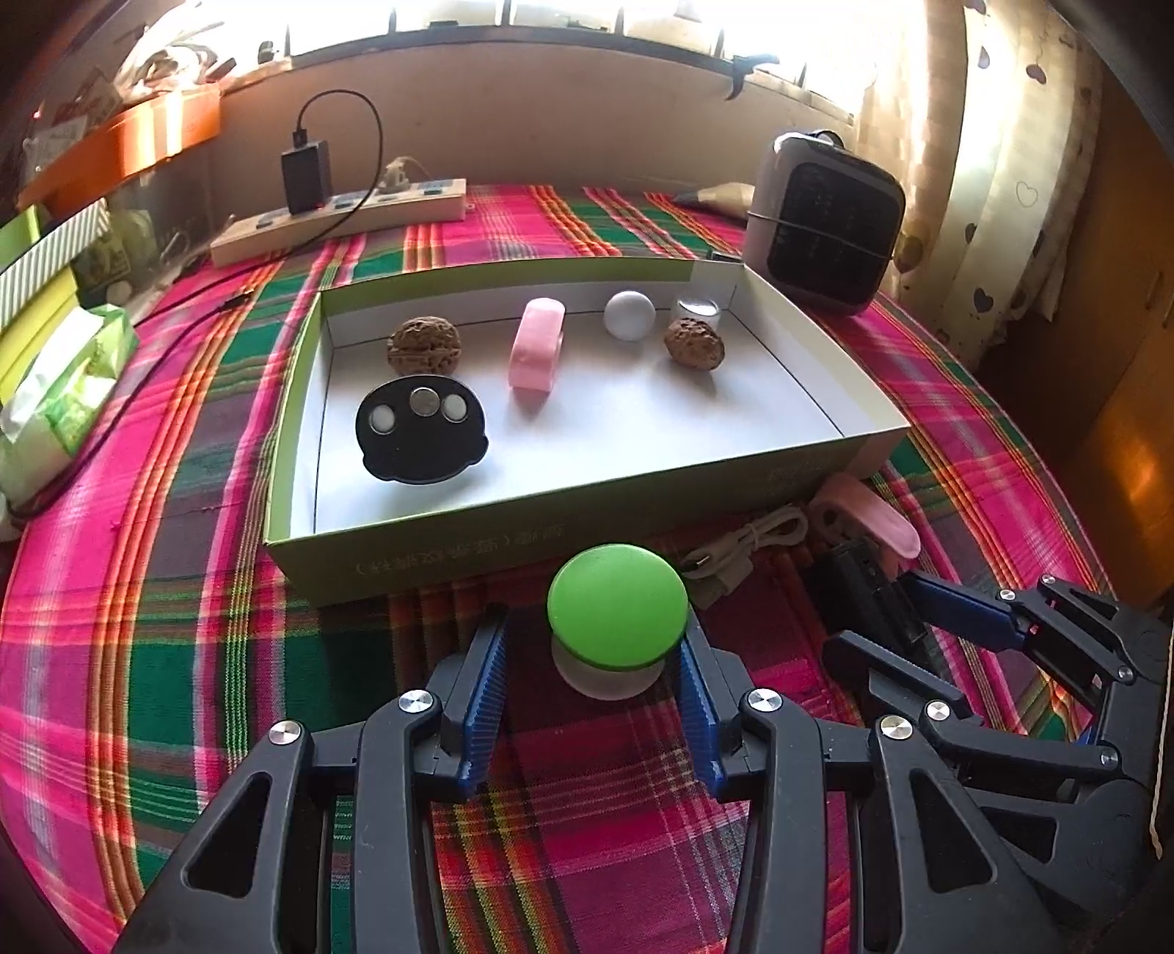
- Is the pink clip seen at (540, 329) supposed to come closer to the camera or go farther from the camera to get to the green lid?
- Closer.
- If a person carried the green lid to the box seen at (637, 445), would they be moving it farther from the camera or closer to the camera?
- Farther.
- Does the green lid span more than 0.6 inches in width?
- Yes.
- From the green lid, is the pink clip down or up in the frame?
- Up.
